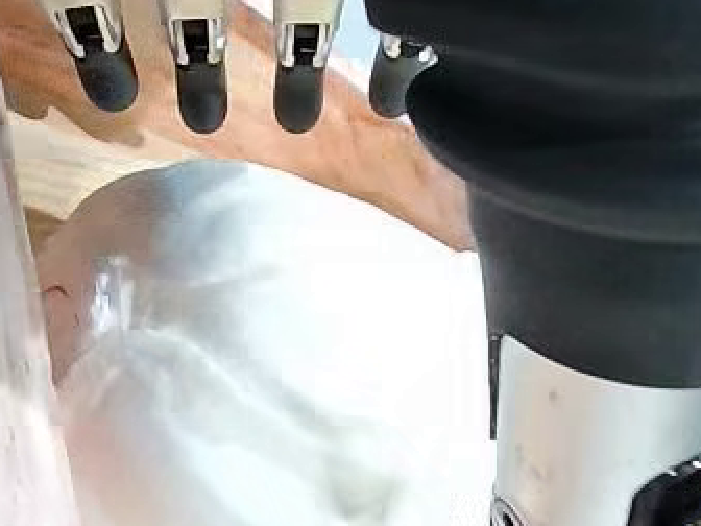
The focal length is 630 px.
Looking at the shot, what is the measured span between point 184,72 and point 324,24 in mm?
35

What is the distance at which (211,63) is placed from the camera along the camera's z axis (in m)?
0.142

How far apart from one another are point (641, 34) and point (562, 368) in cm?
3.6

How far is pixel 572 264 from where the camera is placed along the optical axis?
0.211 feet

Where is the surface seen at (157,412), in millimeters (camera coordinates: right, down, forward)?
(-30, 24, 96)

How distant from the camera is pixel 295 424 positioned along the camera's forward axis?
10.3 centimetres

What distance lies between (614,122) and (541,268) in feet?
0.056

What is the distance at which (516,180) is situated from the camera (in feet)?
0.195

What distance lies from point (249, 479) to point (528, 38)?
0.078 metres

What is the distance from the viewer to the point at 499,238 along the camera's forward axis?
0.224 feet

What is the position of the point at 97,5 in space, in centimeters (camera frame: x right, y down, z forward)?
(-5.3, -5.4, 12.7)

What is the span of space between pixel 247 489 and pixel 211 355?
22 mm

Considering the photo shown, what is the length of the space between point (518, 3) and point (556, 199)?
0.055ft

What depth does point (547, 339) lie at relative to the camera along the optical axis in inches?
2.79

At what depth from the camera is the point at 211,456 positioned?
0.099 meters

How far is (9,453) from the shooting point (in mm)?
52

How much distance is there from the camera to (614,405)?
0.235ft

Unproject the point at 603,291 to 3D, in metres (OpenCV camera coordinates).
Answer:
(0.024, 0.003, 0.064)
